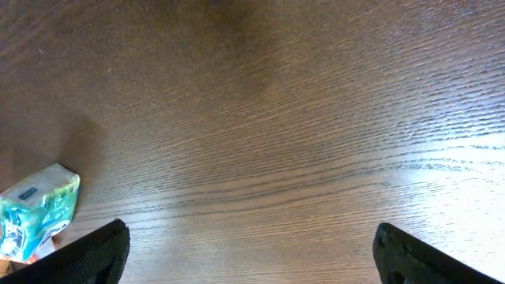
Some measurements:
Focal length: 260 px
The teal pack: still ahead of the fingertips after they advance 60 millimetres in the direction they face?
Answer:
yes
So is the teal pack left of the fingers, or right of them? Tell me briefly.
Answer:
Left, judging by the image.
